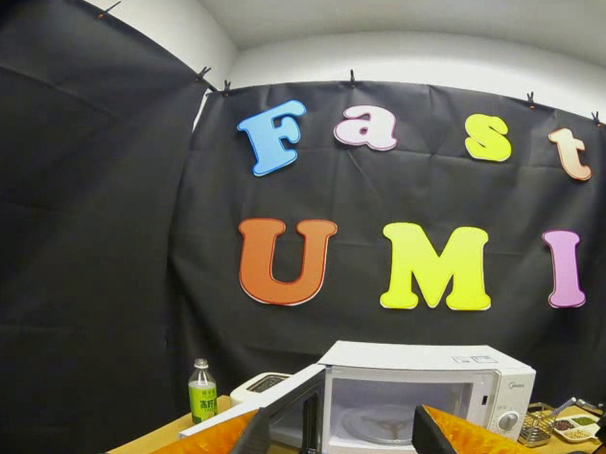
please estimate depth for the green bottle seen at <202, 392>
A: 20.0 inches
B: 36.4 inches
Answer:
A
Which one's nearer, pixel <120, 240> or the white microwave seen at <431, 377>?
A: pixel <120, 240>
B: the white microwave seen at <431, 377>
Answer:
B
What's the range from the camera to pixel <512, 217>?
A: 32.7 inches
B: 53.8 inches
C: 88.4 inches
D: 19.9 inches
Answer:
A
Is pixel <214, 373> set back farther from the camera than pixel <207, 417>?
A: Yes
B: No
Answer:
A
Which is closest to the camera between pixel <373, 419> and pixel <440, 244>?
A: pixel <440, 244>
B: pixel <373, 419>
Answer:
B
